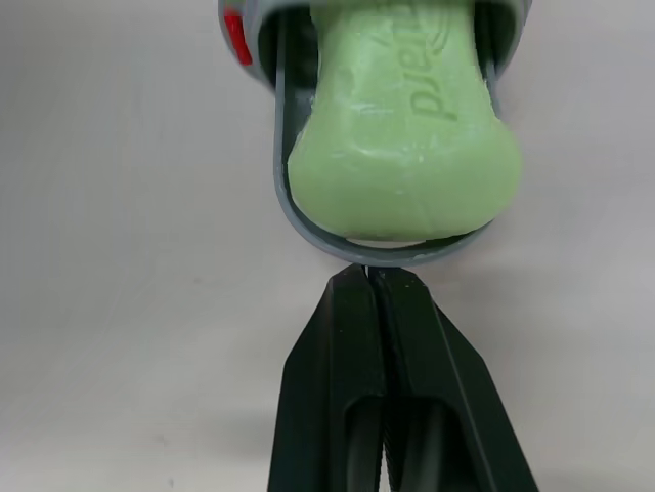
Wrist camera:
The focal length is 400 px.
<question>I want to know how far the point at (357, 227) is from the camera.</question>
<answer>76 mm</answer>
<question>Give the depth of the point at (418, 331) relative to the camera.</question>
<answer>66 mm</answer>
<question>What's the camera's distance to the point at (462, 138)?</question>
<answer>73 mm</answer>
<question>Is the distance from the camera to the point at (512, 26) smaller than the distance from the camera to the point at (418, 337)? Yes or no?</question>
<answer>No</answer>
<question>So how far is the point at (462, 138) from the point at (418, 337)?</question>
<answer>37 mm</answer>
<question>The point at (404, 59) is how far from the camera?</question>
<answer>75 mm</answer>
